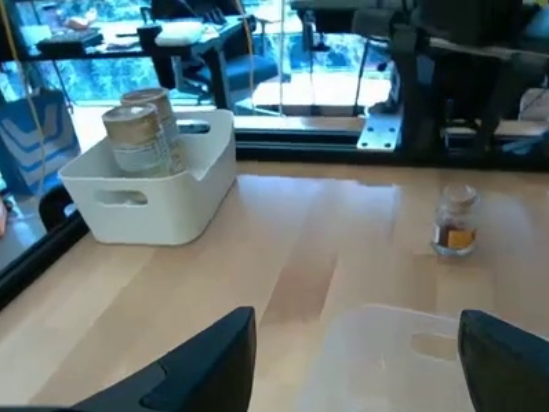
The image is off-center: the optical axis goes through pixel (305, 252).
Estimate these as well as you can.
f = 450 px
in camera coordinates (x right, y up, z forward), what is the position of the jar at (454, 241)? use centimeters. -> 13.9, 1.0, 41.7
